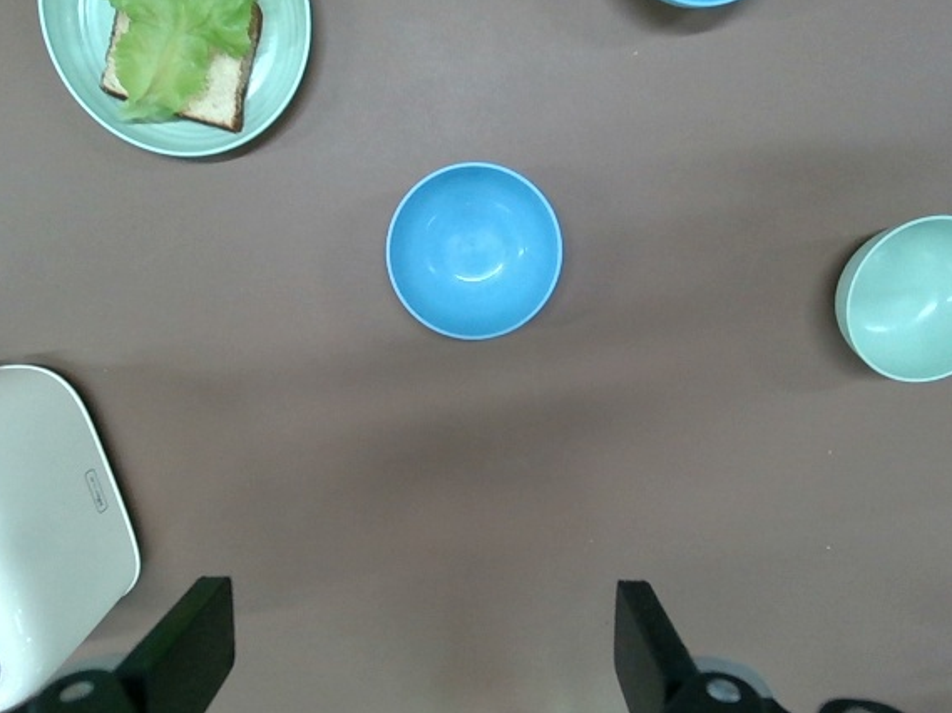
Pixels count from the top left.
the depth at the toaster at (34, 554) in mm? Leave out the unit.
=> 472
How do I reposition the tool tip sideways and up or down so it's aimed at the blue bowl at (472, 245) in mm? Leave out the unit. Count left and down as positive.
=> [-13, -114]
Tell me the sideways distance I'd have to cover to line up with the toaster at (34, 554). Measure in mm. Leave out the unit. Count left as positive.
=> +310
